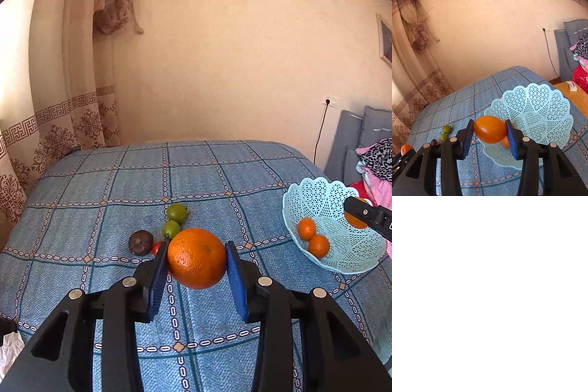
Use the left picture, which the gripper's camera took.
which is deeper the dark brown fruit at column 140, row 242 or the spot at pixel column 277, row 141
Answer in a sentence. -> The spot at pixel column 277, row 141 is the farther one.
Does the spot at pixel column 102, row 277 lie farther from the camera than the spot at pixel column 165, row 113? -> No.
Depth reading at the spot at pixel column 159, row 53? Answer in a sentence. -> The camera is 0.836 m from the spot at pixel column 159, row 53.
